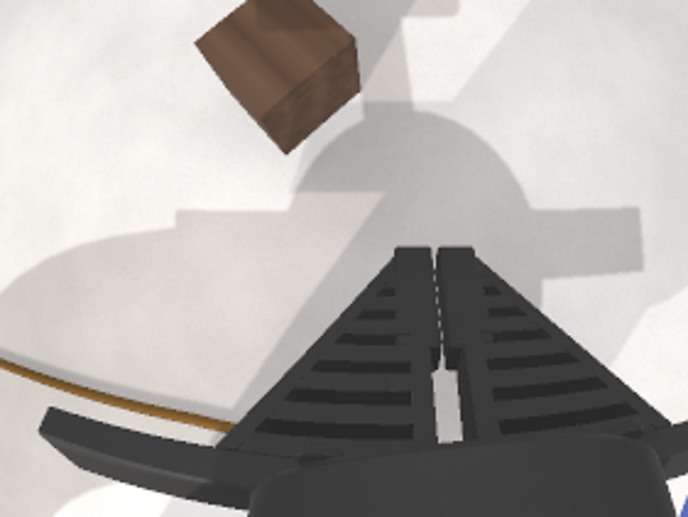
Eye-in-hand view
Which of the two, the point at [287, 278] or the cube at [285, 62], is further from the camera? the point at [287, 278]
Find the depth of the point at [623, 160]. about 112 mm
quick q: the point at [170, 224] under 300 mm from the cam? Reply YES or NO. YES
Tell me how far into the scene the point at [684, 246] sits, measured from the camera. about 108 mm
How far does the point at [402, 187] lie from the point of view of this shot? about 117 mm
